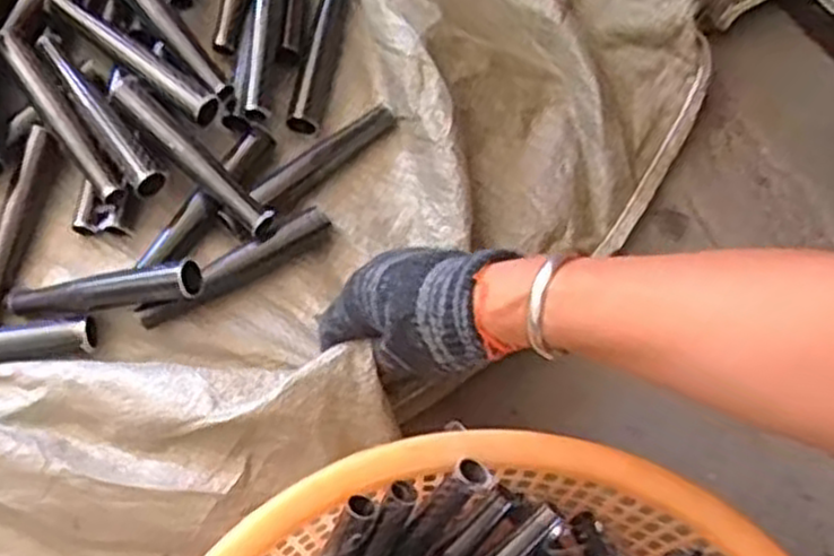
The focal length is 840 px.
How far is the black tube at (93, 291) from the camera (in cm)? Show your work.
Endpoints: (8, 307), (202, 278)
Actual size ≈ 13.1 cm
Size in pixels = √((202 - 8)² + (307 - 278)²) = 196 px
Depth = focal length × actual size / size in pixels = 840 × 13.1 / 196 = 56.1 cm
